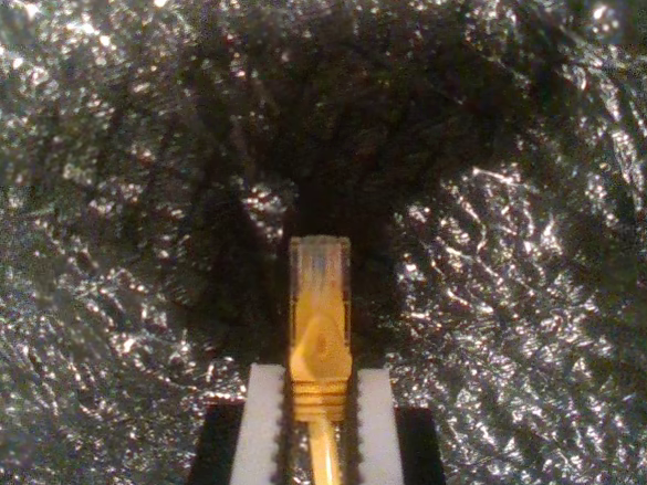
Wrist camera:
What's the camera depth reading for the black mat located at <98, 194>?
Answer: About 5.1 in
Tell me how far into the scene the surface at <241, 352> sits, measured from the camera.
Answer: About 5.8 in
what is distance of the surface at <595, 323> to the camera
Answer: About 5.8 in
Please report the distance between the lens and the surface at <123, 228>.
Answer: About 5.3 in
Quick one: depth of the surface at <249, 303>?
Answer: About 5.6 in
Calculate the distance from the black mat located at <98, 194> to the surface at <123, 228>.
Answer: About 0.3 in
